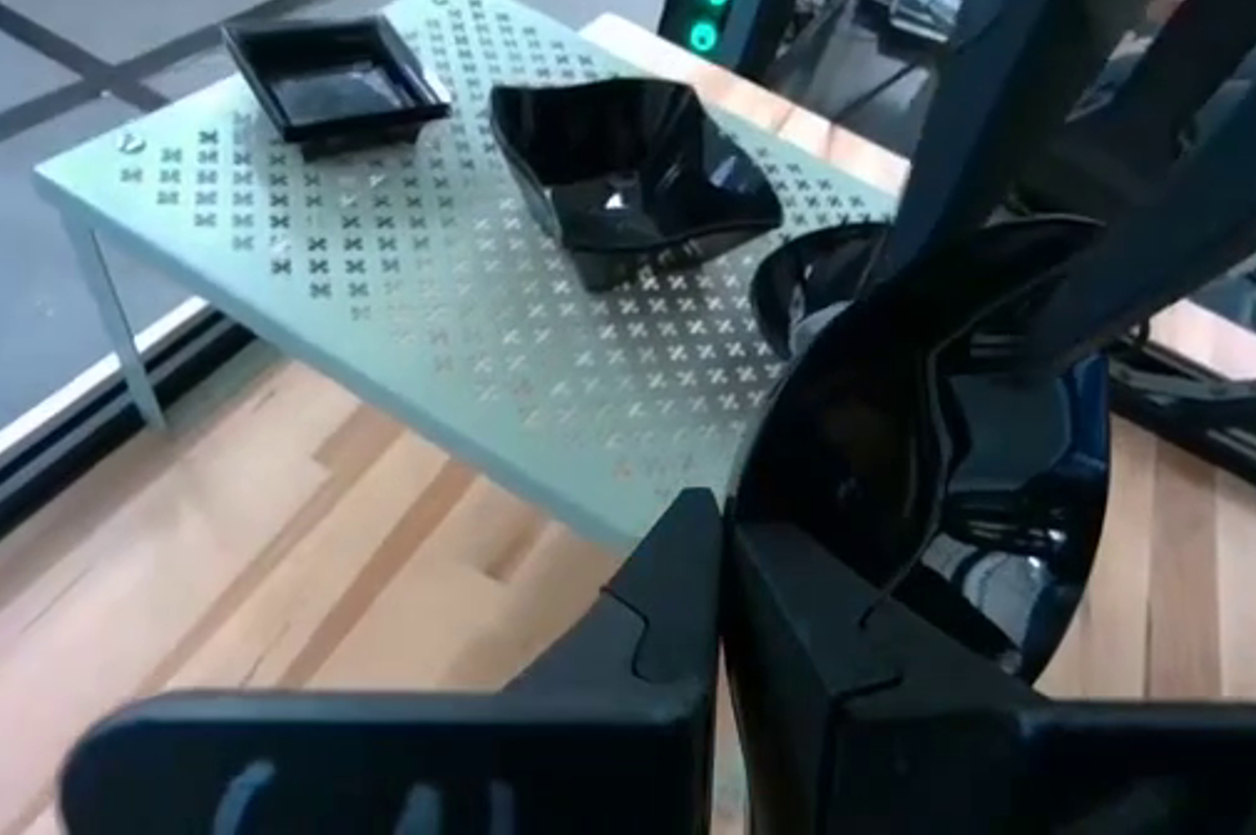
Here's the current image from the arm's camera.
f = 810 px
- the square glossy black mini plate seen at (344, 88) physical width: 66 mm.
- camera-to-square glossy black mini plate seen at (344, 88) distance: 305 mm.
